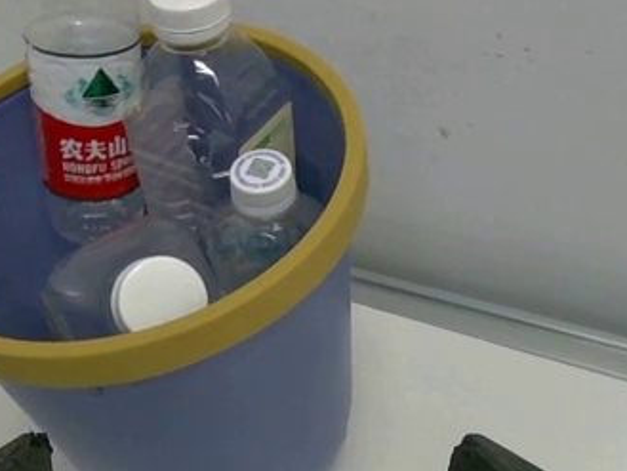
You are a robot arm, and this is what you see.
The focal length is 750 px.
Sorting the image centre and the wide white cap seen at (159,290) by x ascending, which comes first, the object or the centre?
the object
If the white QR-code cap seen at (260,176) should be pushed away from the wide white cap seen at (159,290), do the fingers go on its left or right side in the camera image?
left
